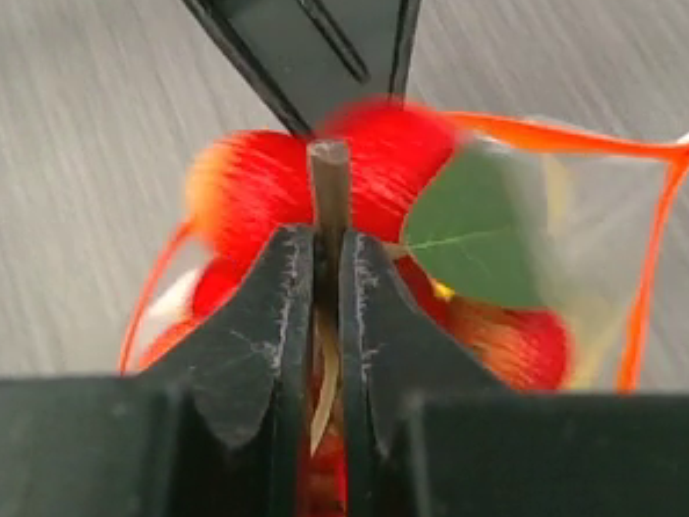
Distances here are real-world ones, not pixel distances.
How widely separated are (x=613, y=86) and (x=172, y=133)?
0.870 feet

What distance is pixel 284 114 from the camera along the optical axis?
230mm

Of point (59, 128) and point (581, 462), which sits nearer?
point (581, 462)

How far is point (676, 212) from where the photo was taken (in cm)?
51.1

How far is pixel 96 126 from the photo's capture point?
535 millimetres

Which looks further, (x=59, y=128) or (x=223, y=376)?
(x=59, y=128)

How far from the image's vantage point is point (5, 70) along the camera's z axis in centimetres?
54.9

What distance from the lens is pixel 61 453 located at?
37 mm

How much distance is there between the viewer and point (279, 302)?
4.40 inches

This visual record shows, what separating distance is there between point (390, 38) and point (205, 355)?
153 millimetres

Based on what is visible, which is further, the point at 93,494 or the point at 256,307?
the point at 256,307

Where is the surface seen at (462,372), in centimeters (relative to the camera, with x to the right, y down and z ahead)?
(1.2, 1.1, 9.1)

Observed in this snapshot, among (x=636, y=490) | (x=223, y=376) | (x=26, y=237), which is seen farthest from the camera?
(x=26, y=237)

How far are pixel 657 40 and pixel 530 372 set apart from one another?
0.42 m

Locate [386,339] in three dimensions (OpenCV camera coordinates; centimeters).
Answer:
(0.4, 0.8, 9.9)

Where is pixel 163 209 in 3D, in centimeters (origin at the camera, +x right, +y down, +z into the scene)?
(-10.3, -2.8, 51.7)

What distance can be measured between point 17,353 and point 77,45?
0.632 feet

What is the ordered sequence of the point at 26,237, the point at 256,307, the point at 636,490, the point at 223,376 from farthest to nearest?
the point at 26,237
the point at 256,307
the point at 223,376
the point at 636,490

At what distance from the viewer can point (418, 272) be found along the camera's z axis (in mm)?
187

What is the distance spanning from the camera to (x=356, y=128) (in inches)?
7.55

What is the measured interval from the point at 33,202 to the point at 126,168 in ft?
0.18

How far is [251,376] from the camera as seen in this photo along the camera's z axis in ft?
0.29

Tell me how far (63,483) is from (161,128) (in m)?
0.51
